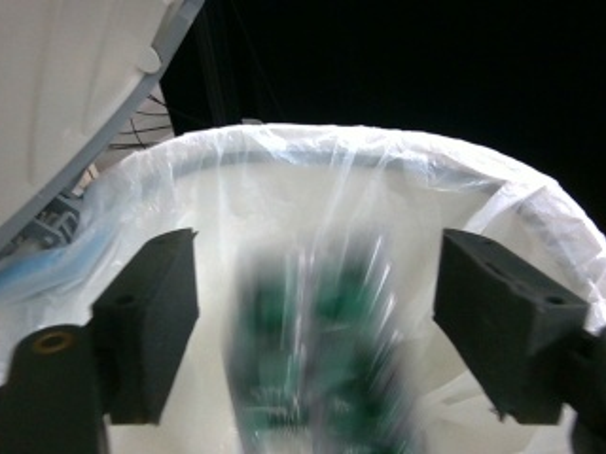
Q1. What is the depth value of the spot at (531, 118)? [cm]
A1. 100

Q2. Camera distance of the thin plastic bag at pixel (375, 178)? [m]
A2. 0.21

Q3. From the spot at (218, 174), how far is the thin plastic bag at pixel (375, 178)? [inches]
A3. 3

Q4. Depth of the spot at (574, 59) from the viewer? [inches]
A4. 34

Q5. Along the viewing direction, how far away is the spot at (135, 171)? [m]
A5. 0.19

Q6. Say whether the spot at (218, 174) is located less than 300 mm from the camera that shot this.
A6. Yes

